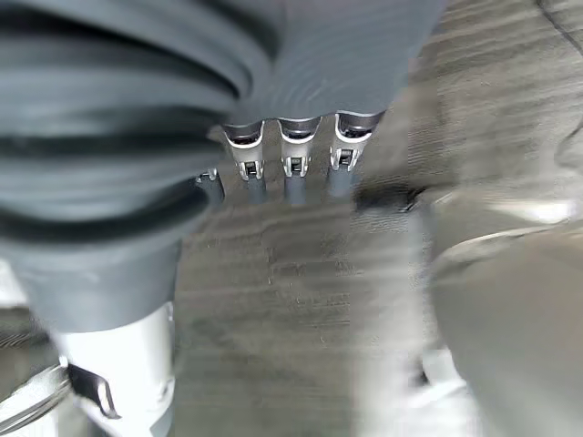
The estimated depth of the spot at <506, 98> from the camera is 50.4 centimetres.
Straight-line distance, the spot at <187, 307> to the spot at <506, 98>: 87.2 centimetres.
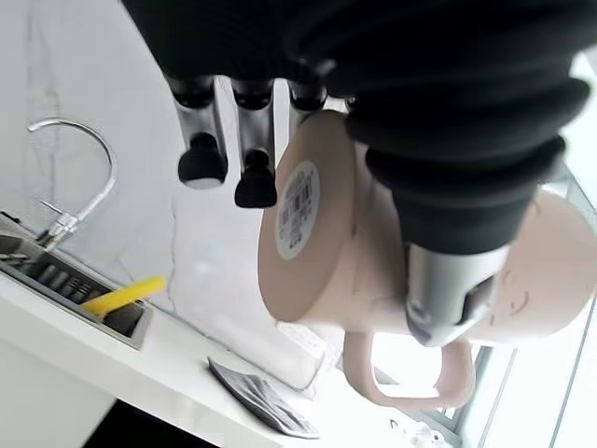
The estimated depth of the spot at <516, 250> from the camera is 11.5 centimetres.
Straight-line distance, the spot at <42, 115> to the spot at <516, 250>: 111.8 centimetres.
